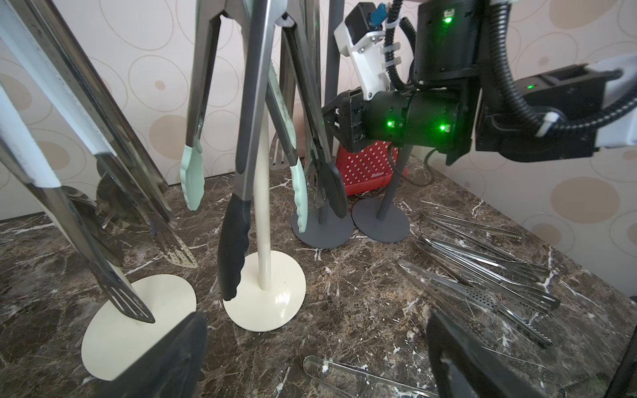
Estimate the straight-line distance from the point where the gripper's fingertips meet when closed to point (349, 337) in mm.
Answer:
293

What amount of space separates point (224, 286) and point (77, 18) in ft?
1.649

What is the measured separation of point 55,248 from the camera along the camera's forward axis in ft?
1.318

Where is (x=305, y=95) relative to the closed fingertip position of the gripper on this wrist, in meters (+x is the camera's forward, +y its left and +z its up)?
(0.086, 0.009, 0.129)

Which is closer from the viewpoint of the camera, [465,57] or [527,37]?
[465,57]

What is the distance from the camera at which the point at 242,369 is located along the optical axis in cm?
30.0

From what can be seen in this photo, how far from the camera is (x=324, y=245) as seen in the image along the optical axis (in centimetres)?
45.9

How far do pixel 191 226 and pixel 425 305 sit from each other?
47.7cm

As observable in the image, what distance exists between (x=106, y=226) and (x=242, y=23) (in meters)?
0.203

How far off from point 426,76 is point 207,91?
7.67 inches

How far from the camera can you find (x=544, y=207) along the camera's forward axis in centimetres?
58.0

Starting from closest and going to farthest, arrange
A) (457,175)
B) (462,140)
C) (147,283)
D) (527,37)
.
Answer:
(462,140) < (147,283) < (527,37) < (457,175)

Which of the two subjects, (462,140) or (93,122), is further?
(462,140)

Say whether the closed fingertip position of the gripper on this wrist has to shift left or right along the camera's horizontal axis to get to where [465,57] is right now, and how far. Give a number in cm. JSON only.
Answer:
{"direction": "right", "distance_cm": 12.7}

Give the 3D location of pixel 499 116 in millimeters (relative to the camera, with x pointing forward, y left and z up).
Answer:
(189, -156, 65)

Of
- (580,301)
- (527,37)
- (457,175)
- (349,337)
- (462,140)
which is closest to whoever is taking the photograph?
(462,140)

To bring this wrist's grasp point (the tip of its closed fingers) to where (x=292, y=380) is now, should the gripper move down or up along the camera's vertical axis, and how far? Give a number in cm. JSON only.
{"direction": "down", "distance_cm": 17.7}

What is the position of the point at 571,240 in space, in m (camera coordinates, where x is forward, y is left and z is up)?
(0.550, -0.634, -0.097)

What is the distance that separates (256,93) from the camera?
14.0cm

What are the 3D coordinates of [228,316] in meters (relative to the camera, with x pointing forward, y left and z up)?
(0.347, 0.137, -0.172)

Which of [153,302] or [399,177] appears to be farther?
[399,177]

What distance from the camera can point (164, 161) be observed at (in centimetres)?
55.5

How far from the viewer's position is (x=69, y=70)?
0.502ft

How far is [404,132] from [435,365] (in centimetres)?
21.4

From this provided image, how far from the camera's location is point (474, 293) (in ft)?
1.336

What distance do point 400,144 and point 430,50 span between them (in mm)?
93

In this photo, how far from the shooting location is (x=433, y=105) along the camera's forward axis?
22.2 cm
